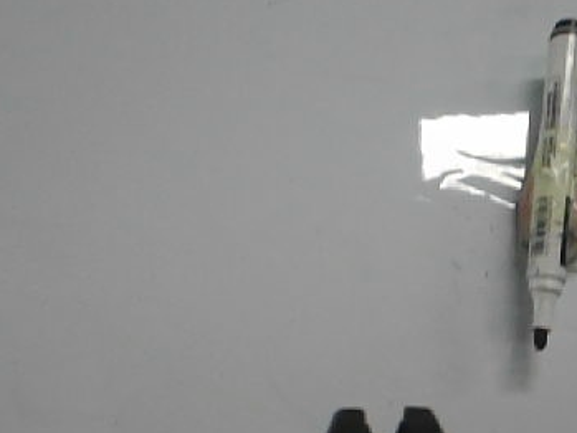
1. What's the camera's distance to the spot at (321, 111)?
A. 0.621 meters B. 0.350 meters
B.
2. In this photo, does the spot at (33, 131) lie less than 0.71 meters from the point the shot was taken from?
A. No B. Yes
B.
